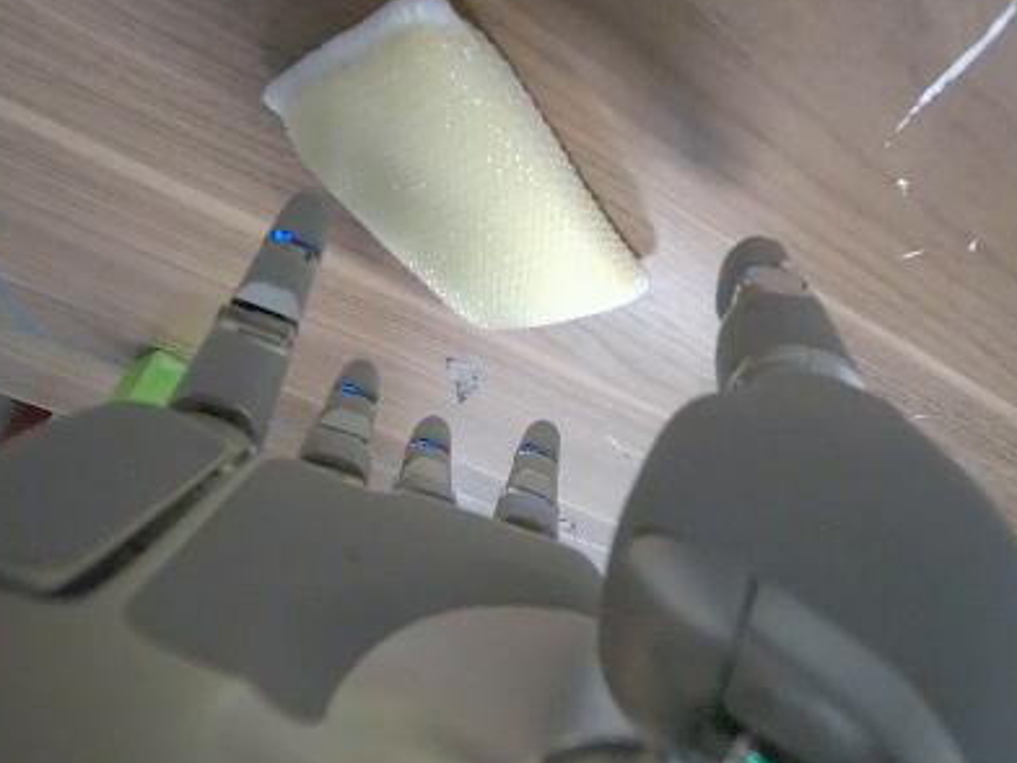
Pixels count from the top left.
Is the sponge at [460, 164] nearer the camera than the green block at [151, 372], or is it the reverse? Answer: the sponge
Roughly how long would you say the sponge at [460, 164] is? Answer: 9.9 cm
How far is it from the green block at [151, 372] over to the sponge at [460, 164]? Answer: 31.6 cm
